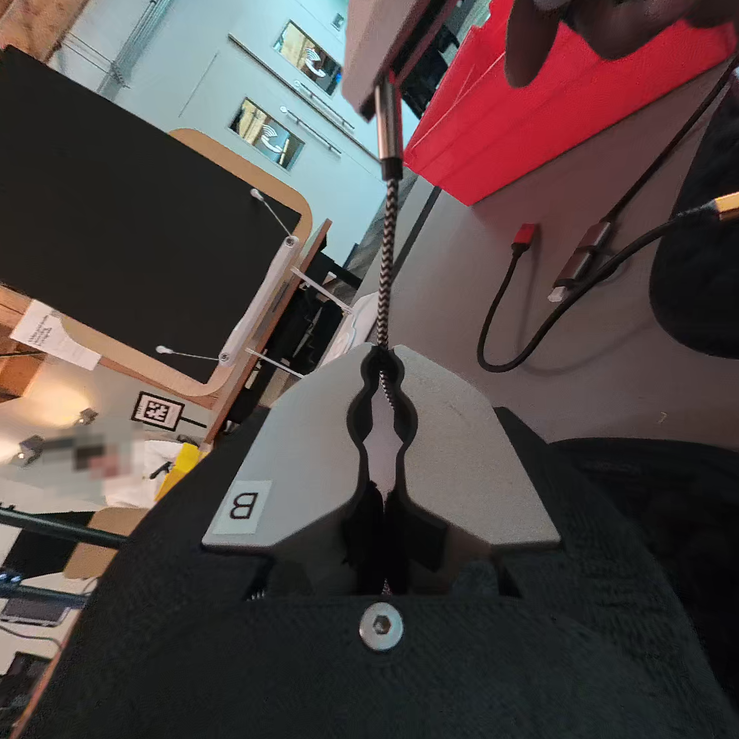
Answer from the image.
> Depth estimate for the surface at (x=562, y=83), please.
269 mm
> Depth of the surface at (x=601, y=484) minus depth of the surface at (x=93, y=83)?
-3682 mm
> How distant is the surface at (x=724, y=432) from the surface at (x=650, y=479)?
35 mm
